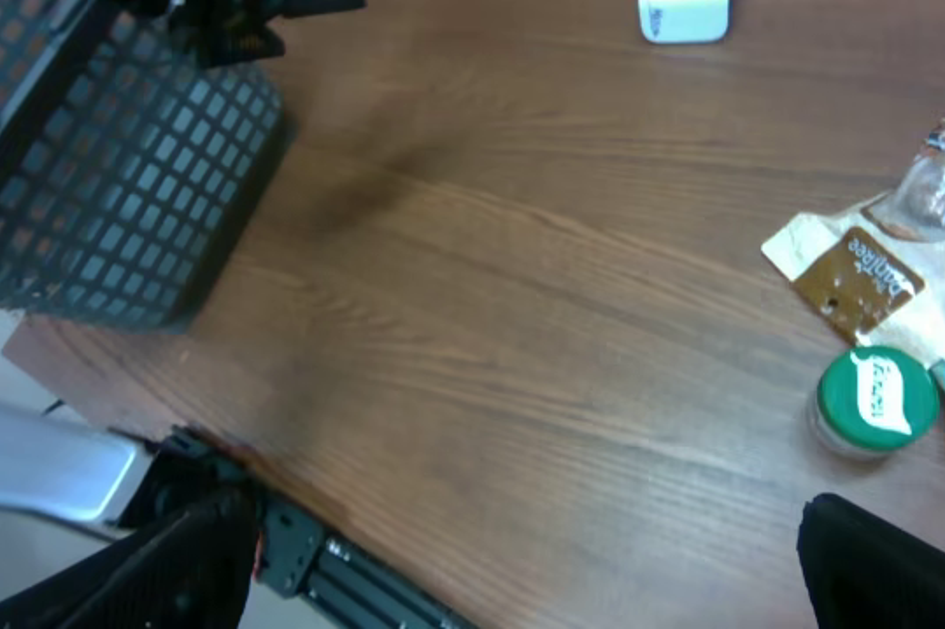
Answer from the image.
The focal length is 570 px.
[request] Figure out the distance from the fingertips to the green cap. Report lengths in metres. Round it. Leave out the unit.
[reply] 0.34
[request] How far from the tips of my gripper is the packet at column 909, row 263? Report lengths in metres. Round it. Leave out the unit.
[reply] 0.44
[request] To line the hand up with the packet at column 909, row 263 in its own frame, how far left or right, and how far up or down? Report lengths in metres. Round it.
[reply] 0.28 right, then 0.07 down
